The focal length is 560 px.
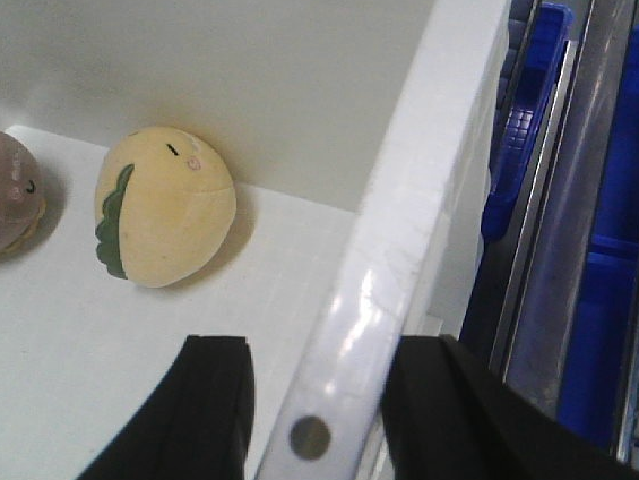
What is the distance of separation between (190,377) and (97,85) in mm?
285

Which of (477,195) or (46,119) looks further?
(46,119)

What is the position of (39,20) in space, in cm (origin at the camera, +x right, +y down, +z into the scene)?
(-16.0, -12.5, 31.7)

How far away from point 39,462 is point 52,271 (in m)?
0.115

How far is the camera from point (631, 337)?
1.182 ft

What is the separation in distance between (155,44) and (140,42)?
0.43 inches

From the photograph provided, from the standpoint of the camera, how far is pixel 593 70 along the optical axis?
1.499 feet

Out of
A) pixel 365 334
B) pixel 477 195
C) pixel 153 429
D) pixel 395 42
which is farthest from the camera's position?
pixel 477 195

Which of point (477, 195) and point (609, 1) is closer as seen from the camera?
point (477, 195)

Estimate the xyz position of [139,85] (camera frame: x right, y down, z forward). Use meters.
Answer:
(-0.098, -0.084, 0.302)

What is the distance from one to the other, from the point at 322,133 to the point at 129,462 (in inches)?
8.78

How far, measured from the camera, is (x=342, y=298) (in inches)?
4.31

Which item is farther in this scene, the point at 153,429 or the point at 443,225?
the point at 443,225

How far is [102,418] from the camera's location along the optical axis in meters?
0.318

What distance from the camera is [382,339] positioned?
4.12 inches

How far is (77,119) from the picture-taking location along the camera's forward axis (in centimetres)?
37.1

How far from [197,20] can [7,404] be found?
0.844ft

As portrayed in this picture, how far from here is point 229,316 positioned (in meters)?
0.324

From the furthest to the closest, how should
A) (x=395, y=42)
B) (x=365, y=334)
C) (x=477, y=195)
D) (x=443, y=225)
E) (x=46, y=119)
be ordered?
(x=46, y=119) > (x=477, y=195) > (x=395, y=42) > (x=443, y=225) > (x=365, y=334)

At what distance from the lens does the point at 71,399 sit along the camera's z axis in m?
0.327

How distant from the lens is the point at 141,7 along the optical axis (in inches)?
10.32

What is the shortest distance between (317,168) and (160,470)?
0.814 feet

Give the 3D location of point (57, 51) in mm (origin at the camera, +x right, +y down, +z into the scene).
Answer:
(-158, -114, 335)
